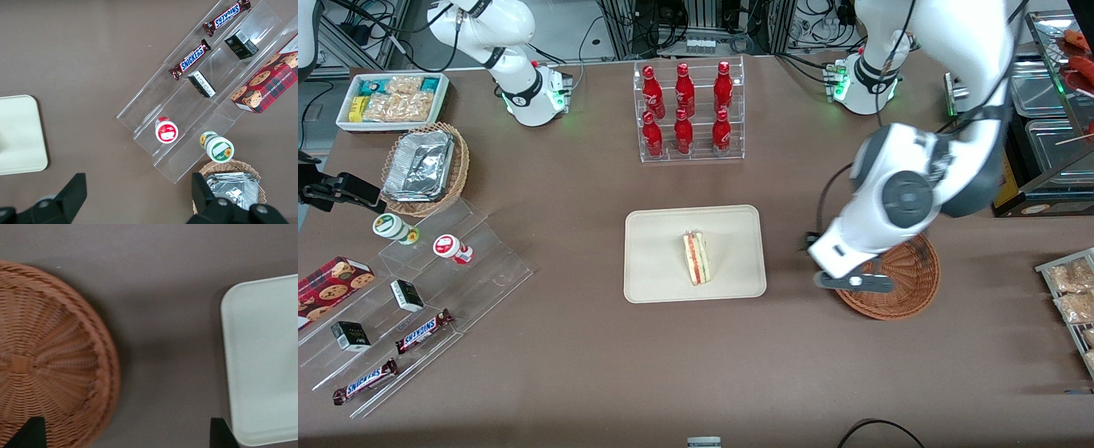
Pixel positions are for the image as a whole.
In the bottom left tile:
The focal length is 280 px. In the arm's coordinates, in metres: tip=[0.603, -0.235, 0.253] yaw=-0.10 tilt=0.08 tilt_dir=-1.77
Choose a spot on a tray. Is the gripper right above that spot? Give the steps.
Tray: at (271, 372)
Spot straight below the gripper: (142, 326)
Error right in the image ≈ 0.194 m
Error up in the image ≈ -0.074 m
Image right, in the arm's axes = (cos(yaw), sin(yaw)) = (cos(-0.10), sin(-0.10)) = (0.995, -0.100)
Image up, in the arm's axes = (-sin(yaw), cos(yaw)) = (0.100, 0.995)
Move = error right × image right + error up × image up = 0.194 × (0.995, -0.100) + (-0.074) × (0.100, 0.995) = (0.186, -0.093) m
Target = tip + move = (0.603, -0.235) + (0.186, -0.093) = (0.789, -0.328) m
Length of the move = √(0.186² + (-0.093)²) = 0.208 m
Lined up (within 0.02 m)? 0.208 ≥ 0.02, so no
